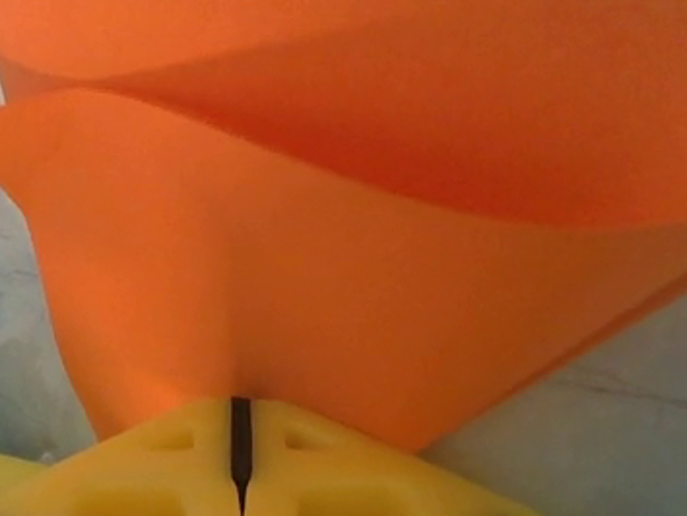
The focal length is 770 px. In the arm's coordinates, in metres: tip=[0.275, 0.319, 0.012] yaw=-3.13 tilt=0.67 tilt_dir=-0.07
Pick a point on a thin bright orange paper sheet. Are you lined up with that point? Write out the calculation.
Thin bright orange paper sheet: pixel (424, 16)
Going straight down, the gripper lands at: (258, 429)
Error right in the picture ≈ 0.018 m
Error up in the picture ≈ 0.055 m
Picture right, in the arm's axes = (cos(yaw), sin(yaw)) = (cos(-3.13), sin(-3.13)) = (-1.000, -0.012)
Picture up, in the arm's axes = (-sin(yaw), cos(yaw)) = (0.012, -1.000)
Move = error right * picture right + error up * picture up = 0.018 * (-1.000, -0.012) + 0.055 * (0.012, -1.000) = (-0.017, -0.055) m
New position = tip + move = (0.275, 0.319) + (-0.017, -0.055) = (0.258, 0.264) m
Length of the move = sqrt((-0.017)^2 + (-0.055)^2) = 0.058 m
Lined up (within 0.02 m)? 0.058 >= 0.02, so no
